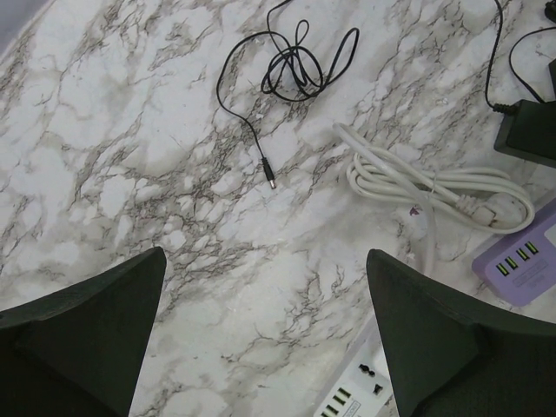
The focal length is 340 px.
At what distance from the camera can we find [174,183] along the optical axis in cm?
40.4

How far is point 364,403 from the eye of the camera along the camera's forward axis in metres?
0.332

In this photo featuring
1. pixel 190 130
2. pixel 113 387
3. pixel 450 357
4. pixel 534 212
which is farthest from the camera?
pixel 190 130

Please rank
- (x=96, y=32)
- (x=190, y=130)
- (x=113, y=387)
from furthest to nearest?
(x=96, y=32) > (x=190, y=130) > (x=113, y=387)

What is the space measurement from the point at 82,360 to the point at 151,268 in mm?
50

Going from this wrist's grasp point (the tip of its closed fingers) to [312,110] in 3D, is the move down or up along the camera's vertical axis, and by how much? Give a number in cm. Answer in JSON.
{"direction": "up", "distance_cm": 13.1}

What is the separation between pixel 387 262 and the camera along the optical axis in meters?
0.124

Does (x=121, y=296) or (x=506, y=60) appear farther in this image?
(x=506, y=60)

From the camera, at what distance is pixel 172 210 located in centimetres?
40.4

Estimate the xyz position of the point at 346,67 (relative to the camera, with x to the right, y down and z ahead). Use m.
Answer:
(0.070, -0.156, 0.365)

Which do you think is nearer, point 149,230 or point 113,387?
point 113,387

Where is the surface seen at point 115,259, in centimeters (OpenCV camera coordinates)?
(-20.5, 5.8, 41.9)

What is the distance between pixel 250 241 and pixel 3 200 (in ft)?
1.139

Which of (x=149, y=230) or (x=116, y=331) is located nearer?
(x=116, y=331)

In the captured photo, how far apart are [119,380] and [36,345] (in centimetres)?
4.5

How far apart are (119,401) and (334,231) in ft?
0.938

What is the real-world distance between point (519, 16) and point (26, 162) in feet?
1.962

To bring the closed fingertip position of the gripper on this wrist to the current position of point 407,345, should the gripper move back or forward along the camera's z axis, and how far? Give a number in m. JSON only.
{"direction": "back", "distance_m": 0.047}

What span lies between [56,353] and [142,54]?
1.386 feet

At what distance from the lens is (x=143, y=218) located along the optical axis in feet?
1.350

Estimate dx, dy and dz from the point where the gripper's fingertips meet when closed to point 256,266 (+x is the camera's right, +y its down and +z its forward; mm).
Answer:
(-21, 41, 235)

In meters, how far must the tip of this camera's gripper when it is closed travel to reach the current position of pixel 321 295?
0.238

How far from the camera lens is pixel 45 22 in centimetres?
44.1

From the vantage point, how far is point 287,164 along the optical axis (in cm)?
37.8

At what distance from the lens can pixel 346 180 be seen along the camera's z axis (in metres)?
0.366

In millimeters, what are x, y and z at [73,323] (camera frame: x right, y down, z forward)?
(-51, 27, 83)

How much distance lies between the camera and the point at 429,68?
1.150 feet
